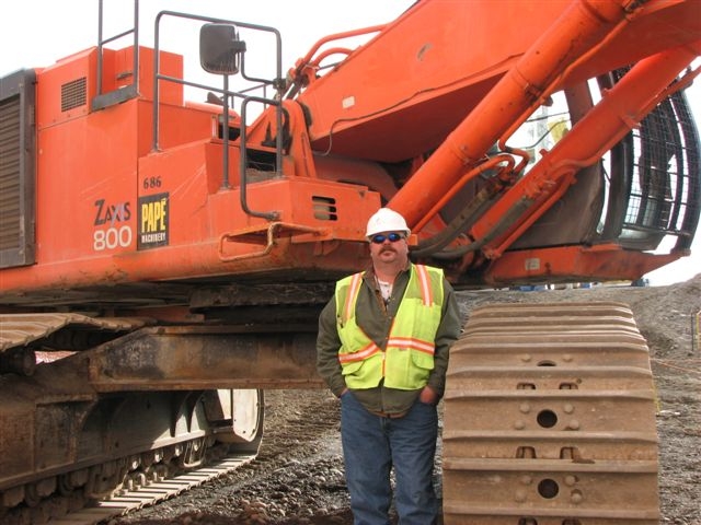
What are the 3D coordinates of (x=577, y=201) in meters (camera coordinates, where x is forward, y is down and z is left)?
(5.20, -0.35, -1.30)

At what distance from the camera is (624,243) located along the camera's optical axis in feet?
17.4

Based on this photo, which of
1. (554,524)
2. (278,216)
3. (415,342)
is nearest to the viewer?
(554,524)

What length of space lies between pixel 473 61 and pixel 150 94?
2006 mm

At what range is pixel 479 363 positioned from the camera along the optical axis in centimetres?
342

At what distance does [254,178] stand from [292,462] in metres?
3.58

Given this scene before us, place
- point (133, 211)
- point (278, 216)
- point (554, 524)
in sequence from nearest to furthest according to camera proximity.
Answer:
point (554, 524), point (278, 216), point (133, 211)

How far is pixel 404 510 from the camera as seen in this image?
3639 mm

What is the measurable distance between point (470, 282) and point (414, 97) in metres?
1.31

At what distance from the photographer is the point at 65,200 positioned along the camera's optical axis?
5.69 meters

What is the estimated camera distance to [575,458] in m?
3.07

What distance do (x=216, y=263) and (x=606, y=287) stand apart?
16887 millimetres

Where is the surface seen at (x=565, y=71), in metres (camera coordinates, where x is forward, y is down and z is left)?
(4.13, -0.86, -0.97)

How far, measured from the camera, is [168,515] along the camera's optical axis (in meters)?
6.22

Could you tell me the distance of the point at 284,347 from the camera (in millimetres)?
5305

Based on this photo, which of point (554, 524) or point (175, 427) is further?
point (175, 427)

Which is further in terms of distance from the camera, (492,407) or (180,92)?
(180,92)

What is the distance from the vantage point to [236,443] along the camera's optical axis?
806 centimetres

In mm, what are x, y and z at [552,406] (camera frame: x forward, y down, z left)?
(3150, 497, -698)

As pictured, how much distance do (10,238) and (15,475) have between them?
165cm

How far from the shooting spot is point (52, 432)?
17.6ft

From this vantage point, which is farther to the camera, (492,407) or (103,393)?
(103,393)

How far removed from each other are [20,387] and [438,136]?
2.81 metres
